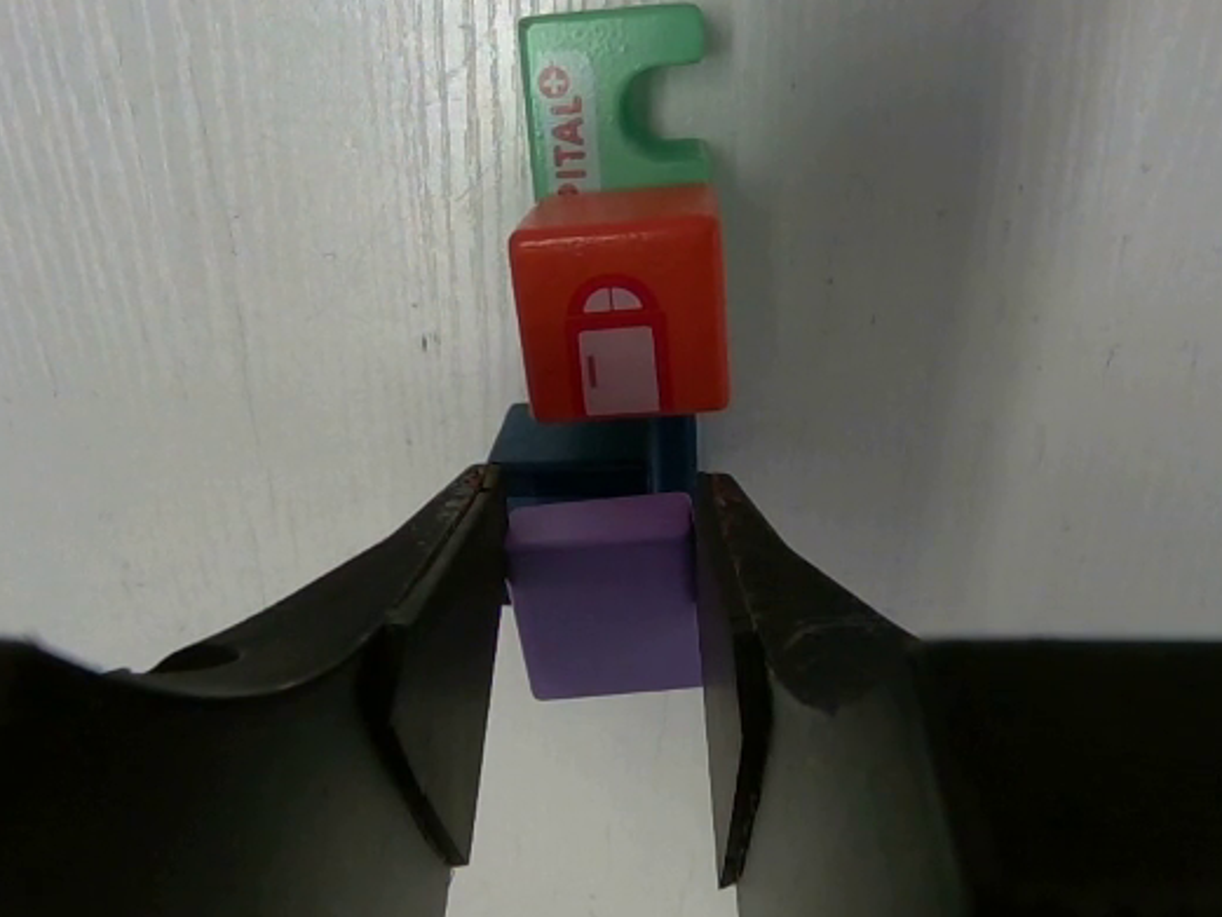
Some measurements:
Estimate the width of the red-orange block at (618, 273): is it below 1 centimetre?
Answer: No.
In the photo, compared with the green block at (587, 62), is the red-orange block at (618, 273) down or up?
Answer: Down.
